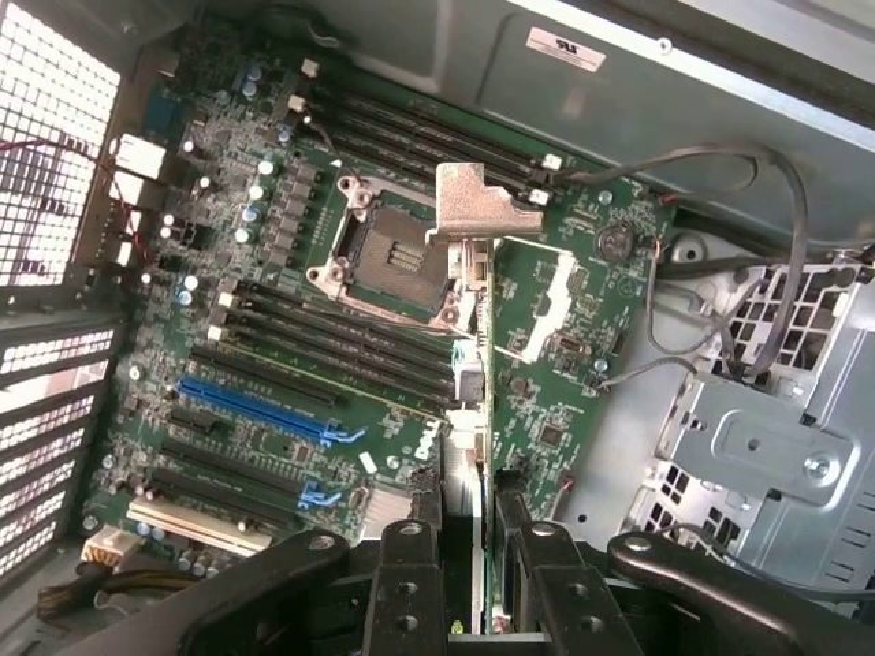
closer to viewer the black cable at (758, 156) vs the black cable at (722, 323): The black cable at (758, 156)
